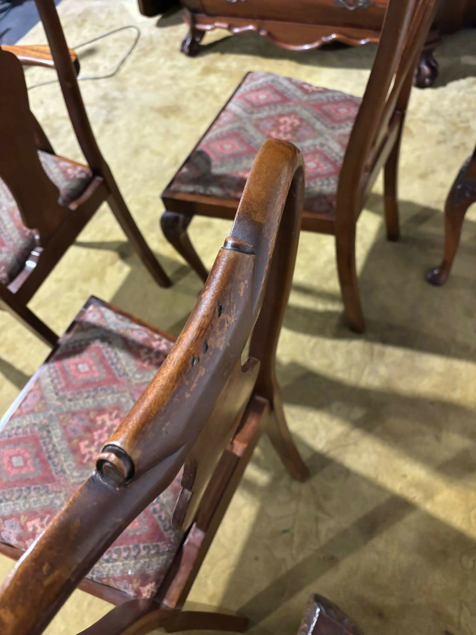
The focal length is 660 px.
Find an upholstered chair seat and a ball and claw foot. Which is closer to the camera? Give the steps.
Upholstered chair seat: pixel (280, 122), depth ~ 172.2 cm
Ball and claw foot: pixel (426, 70), depth ~ 248.0 cm
Comparison: 172.2 < 248.0
Closer: upholstered chair seat
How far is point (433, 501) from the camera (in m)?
1.633
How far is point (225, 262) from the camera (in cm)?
89.3
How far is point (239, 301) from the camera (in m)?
0.897
